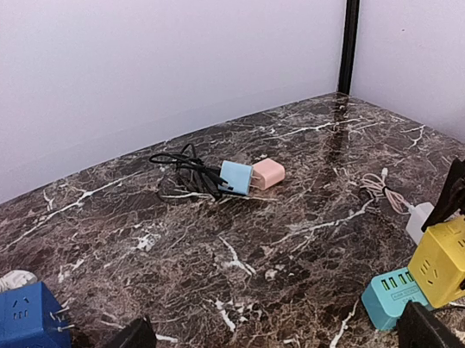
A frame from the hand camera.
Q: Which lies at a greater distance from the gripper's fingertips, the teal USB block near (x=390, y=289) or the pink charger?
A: pink charger
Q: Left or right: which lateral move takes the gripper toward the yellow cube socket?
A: right
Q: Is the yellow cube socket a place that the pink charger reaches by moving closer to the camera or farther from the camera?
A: closer
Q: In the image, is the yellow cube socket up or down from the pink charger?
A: down
